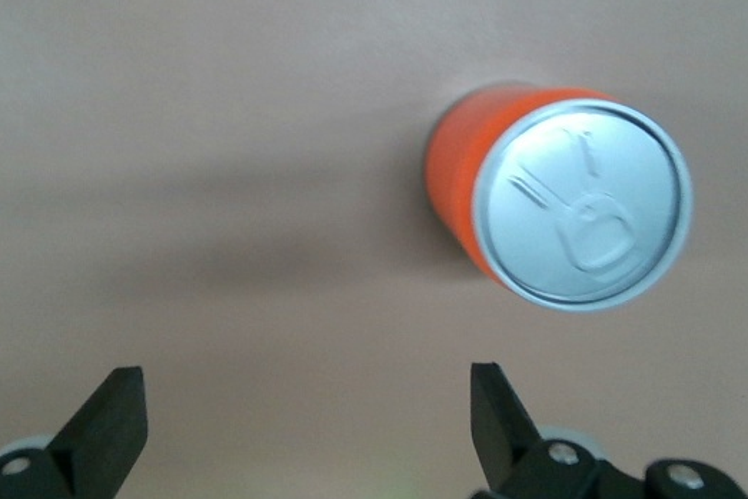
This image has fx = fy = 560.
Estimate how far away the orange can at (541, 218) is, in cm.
42.2
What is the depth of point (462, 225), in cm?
45.6
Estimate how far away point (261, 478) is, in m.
0.687
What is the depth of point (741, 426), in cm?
66.6
